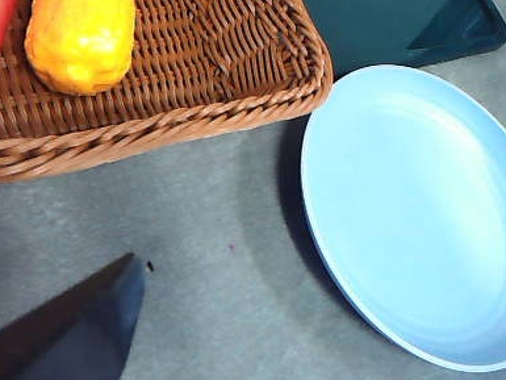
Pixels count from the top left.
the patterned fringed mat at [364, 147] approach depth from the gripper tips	no patterned fringed mat in this image
